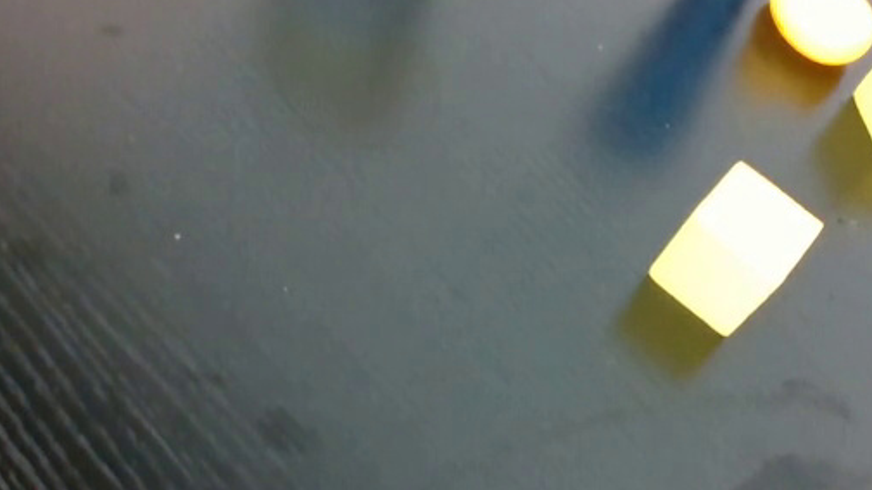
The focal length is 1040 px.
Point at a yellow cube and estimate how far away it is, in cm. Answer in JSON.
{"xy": [734, 244], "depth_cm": 33.8}
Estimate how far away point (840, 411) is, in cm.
38.4
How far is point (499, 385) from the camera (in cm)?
33.6
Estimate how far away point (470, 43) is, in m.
0.404
